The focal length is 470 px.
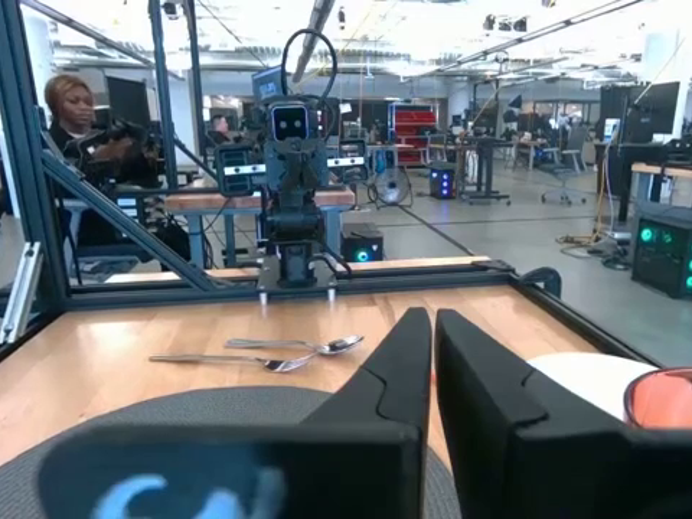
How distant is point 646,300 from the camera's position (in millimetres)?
2929

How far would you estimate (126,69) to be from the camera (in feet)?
14.38

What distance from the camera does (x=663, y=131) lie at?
3377mm

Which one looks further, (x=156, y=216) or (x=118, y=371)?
(x=156, y=216)

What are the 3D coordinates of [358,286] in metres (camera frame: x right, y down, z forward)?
(0.022, 0.044, 0.780)

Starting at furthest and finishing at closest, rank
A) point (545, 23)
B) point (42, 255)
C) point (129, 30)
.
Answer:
point (545, 23) → point (129, 30) → point (42, 255)

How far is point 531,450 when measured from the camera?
0.176ft

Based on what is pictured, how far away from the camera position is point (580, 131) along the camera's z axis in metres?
4.84

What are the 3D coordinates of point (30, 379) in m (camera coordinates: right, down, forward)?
(-0.347, 0.134, 0.547)

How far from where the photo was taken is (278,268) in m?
0.81

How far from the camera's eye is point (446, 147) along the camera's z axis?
4.84 m

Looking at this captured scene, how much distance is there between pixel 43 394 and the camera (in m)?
0.52

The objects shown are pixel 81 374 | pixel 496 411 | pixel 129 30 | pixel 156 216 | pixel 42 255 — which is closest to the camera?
pixel 496 411

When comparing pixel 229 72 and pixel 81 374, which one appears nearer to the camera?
pixel 81 374

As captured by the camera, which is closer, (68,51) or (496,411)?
(496,411)

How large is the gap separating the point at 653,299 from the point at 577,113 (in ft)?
9.14

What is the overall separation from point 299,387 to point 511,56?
519.8 cm

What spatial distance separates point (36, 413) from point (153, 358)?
5.02 inches

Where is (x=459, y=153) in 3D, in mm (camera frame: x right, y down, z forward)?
(1207, -1125, 4896)

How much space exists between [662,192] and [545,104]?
6.490 feet

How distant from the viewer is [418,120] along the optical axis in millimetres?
4808

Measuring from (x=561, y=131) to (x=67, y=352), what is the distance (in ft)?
17.13

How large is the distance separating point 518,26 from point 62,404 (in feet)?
17.56
